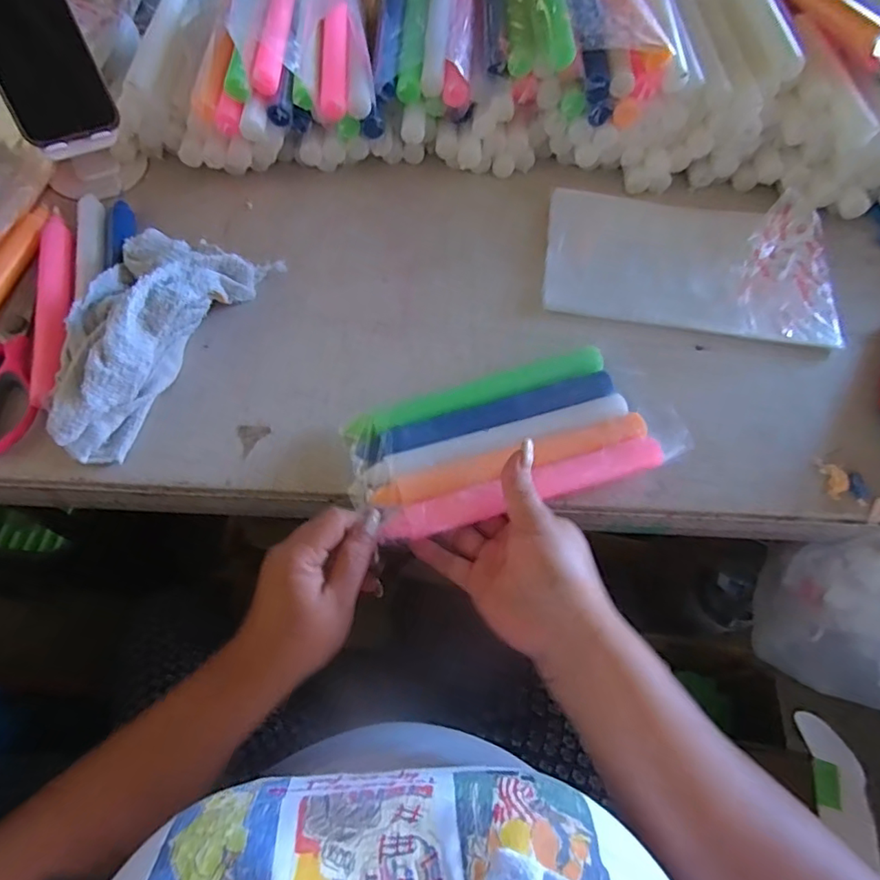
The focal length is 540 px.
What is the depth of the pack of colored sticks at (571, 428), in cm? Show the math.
Edge pixels: (353, 504), (670, 409)
Real size ≈ 23.9 cm
Size in the image = √((670 − 353)² + (504 − 409)²) = 331 px
Depth = focal length × real size / size in the image = 540 × 23.9 / 331 = 39.0 cm
